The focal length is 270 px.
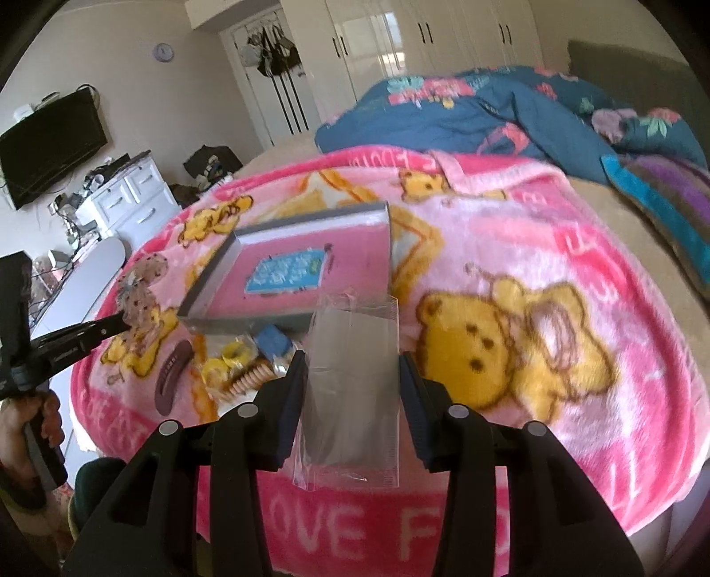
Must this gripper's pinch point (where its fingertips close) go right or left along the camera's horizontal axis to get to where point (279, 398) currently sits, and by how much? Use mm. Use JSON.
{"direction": "left", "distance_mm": 25}

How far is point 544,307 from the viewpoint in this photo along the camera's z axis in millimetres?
244

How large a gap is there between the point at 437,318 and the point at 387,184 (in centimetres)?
33.5

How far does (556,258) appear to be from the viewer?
0.944 ft

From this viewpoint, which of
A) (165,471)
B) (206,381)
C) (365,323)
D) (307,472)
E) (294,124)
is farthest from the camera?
(294,124)

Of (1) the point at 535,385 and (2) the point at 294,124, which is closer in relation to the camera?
(1) the point at 535,385

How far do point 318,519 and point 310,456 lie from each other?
136 mm

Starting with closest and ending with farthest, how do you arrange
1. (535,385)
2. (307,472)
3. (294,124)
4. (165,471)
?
1. (165,471)
2. (307,472)
3. (535,385)
4. (294,124)

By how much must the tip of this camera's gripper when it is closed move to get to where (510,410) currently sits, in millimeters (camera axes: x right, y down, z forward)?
(129, 61, 52)

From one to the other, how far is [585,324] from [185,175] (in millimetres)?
2601

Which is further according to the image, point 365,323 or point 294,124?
point 294,124

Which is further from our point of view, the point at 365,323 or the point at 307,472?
the point at 365,323

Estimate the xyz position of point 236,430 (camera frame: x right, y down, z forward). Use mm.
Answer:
(-32, 38, 63)

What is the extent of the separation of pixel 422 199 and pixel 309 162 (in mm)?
376

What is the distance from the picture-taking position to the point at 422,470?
0.17 metres

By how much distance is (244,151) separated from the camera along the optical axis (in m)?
2.73

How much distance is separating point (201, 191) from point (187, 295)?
164.9cm

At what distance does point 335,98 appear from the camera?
215.7 centimetres

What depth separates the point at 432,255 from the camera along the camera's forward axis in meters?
0.35

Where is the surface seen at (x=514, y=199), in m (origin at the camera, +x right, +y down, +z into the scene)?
(0.295, -0.168, 0.411)

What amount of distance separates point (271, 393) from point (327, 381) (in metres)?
0.03

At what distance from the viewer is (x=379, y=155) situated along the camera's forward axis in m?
0.56

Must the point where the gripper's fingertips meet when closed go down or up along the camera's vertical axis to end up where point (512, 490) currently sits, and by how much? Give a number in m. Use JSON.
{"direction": "down", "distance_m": 0.019}

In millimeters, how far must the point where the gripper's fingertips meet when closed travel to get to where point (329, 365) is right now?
22

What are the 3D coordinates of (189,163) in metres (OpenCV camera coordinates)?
(-1.412, -1.106, 1.853)

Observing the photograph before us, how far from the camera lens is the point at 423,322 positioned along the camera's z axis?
0.29 m

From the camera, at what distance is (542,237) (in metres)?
0.31
